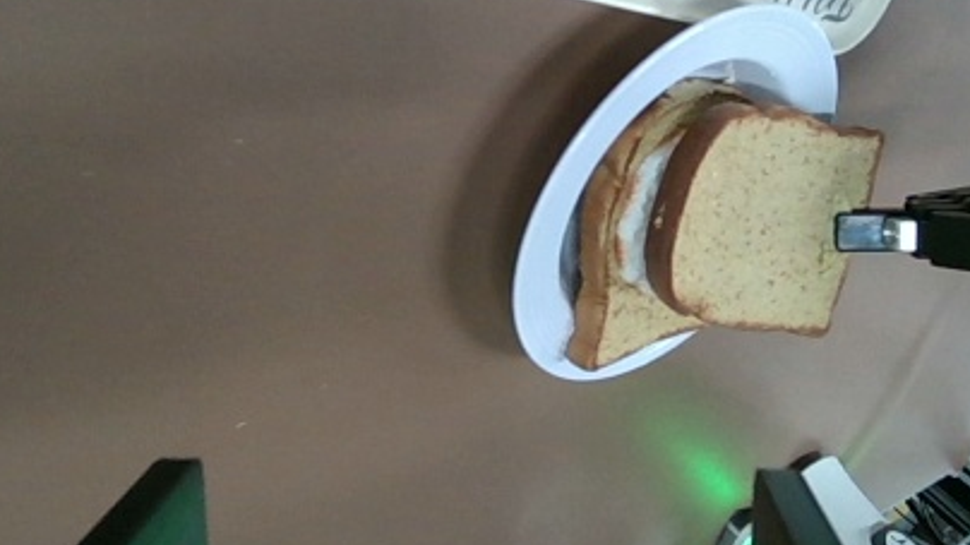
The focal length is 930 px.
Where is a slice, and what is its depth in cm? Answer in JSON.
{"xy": [757, 186], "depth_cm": 46.1}
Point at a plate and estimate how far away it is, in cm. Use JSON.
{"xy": [767, 49], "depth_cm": 44.9}
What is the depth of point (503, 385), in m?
0.514
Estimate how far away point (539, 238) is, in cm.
41.2
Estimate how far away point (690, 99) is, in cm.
44.3
